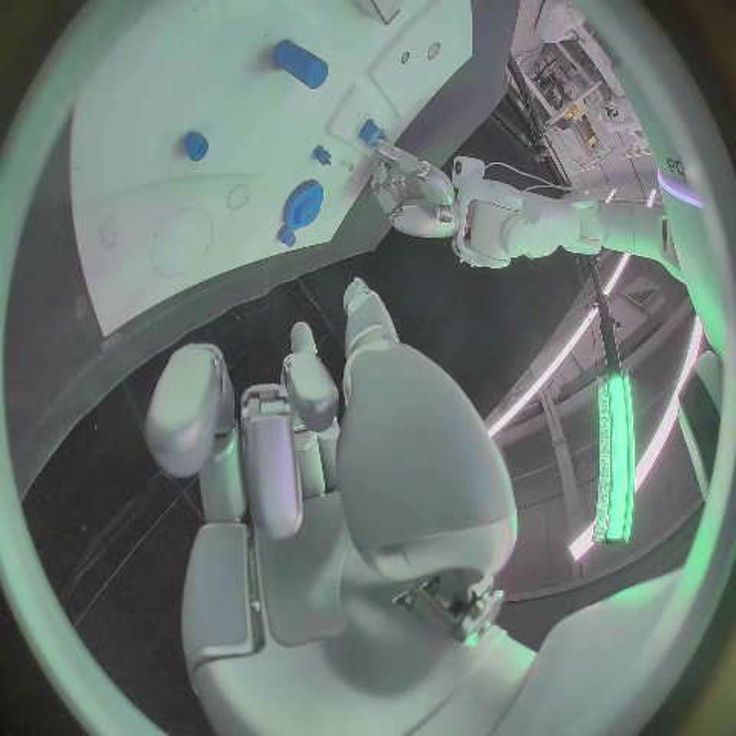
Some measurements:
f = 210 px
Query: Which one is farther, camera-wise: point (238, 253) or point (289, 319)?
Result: point (289, 319)
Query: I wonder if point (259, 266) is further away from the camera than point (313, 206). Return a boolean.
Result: true
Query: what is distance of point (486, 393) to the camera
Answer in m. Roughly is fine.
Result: about 1.10 m
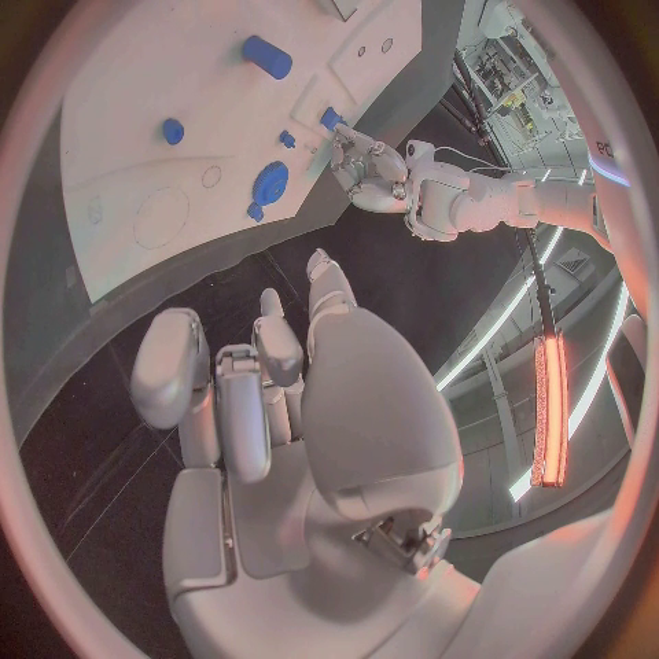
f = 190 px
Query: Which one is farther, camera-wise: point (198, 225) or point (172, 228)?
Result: point (198, 225)
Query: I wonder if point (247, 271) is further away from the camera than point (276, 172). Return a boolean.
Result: true
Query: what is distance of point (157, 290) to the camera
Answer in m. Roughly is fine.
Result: about 0.20 m
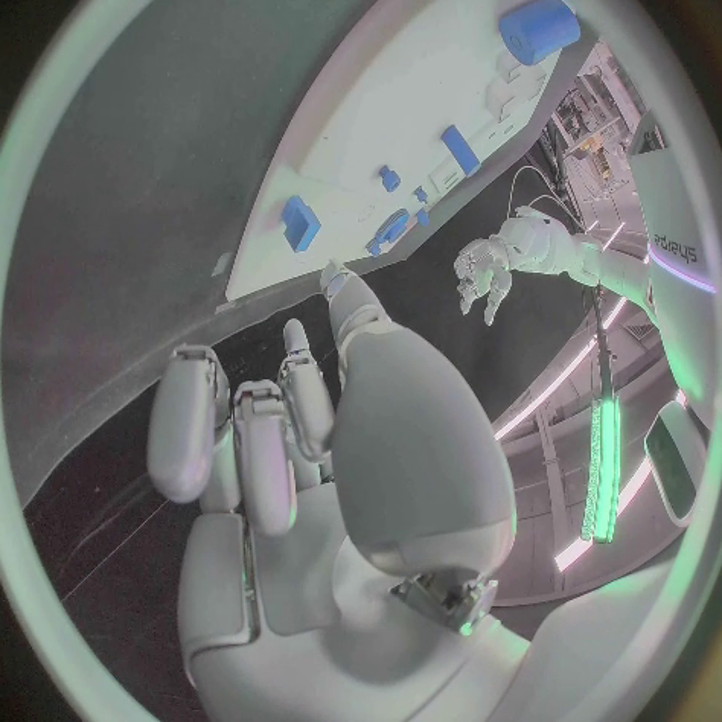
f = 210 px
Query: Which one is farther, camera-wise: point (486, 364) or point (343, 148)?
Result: point (486, 364)
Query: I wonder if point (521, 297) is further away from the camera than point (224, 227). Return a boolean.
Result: true
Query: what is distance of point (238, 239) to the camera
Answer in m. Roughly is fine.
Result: about 0.12 m
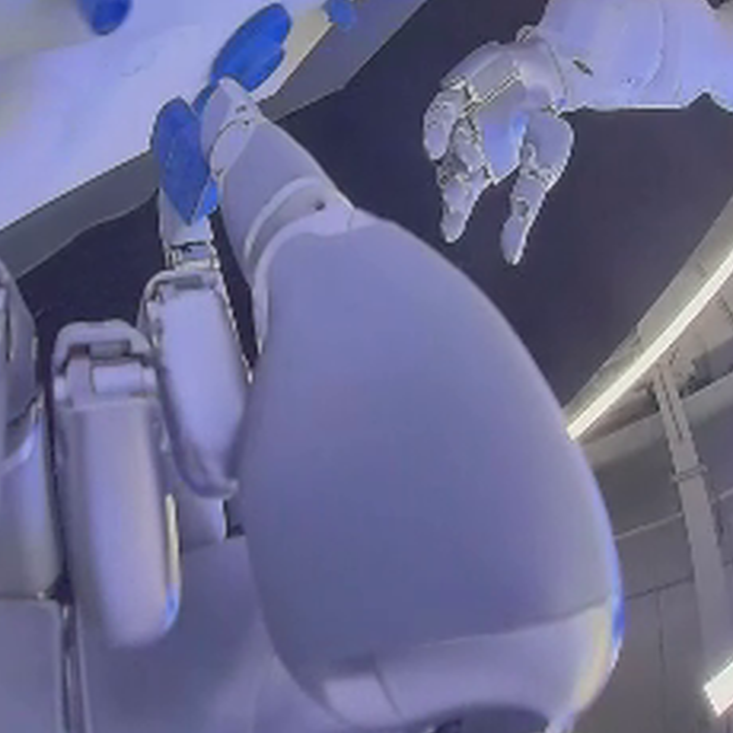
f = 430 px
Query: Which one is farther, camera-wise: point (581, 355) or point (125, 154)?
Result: point (581, 355)
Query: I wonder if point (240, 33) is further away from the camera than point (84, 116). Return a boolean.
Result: true
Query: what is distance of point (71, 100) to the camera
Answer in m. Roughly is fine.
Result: about 0.13 m
